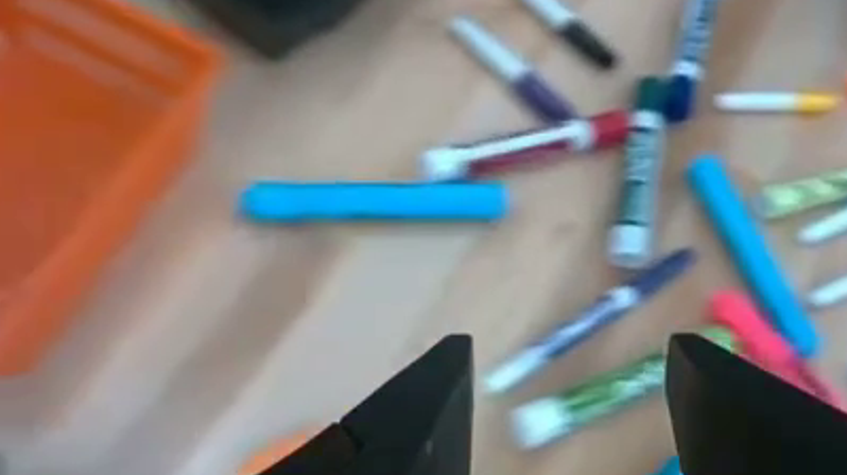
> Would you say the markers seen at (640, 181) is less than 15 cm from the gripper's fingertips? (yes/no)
no
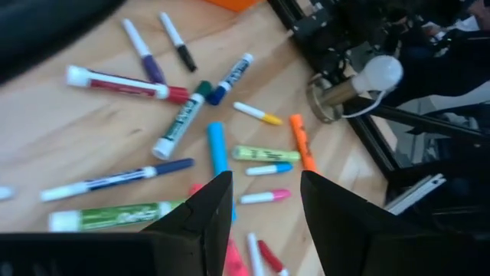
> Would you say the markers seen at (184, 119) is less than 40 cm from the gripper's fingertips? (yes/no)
yes
